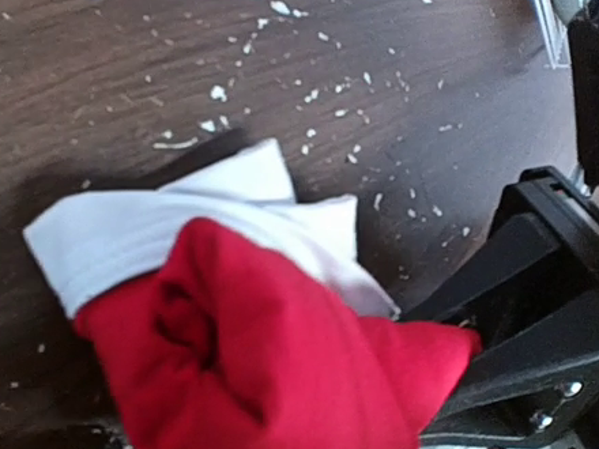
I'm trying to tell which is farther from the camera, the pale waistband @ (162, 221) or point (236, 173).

Point (236, 173)

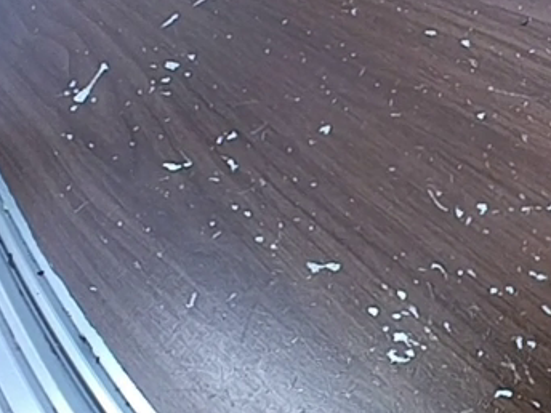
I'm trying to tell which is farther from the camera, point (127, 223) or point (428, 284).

Point (127, 223)

